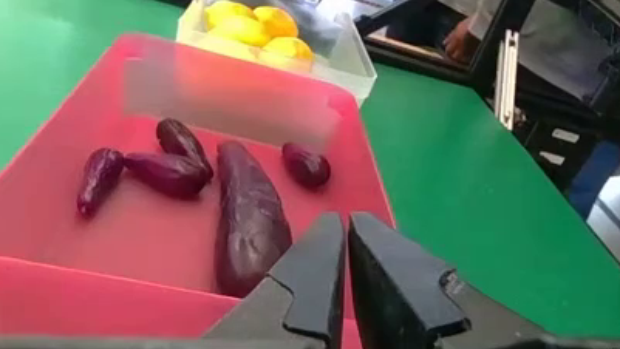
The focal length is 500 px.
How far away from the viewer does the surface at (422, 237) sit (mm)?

387 mm

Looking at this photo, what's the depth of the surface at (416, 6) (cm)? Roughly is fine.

73 cm

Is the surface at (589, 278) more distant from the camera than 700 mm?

No

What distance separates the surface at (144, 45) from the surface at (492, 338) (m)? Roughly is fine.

0.37 m

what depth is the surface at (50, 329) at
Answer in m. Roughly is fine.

0.20 m

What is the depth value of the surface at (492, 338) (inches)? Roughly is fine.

2 in

